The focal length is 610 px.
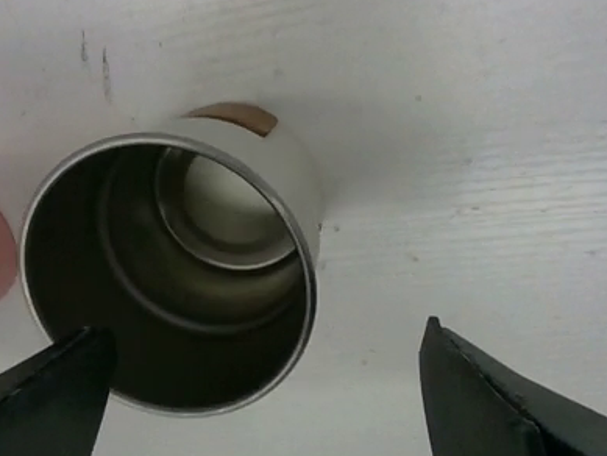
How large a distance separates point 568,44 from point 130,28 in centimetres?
14.3

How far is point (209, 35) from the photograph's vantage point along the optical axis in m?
0.206

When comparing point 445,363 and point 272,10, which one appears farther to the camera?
point 272,10

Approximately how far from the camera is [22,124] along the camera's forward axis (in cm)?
22.7

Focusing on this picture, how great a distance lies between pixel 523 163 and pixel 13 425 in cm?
17.4

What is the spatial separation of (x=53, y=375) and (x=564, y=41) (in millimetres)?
174

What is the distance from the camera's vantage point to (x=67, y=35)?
0.213m

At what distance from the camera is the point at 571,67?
0.195 meters

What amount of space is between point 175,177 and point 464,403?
0.139 metres

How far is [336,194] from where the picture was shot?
0.219 m

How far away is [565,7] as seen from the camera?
0.621 ft

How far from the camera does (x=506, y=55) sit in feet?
0.644

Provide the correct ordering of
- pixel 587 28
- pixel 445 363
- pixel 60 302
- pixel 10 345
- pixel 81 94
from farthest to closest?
pixel 10 345 → pixel 81 94 → pixel 587 28 → pixel 60 302 → pixel 445 363

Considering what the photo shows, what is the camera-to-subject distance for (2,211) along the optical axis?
0.791 feet

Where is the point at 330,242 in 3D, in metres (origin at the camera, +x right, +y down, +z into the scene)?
(0.010, 0.006, 0.227)

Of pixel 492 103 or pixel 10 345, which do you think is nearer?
pixel 492 103

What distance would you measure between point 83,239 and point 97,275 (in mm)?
12

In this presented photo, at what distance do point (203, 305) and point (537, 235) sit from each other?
11.9cm

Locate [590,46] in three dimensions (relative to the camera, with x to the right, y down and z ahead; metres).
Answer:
(0.089, -0.056, 0.192)

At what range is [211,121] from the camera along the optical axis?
168mm

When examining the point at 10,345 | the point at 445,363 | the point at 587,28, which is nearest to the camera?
the point at 445,363

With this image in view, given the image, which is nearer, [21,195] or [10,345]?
[21,195]

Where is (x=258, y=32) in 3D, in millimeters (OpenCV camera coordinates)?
(-15, -65, 204)
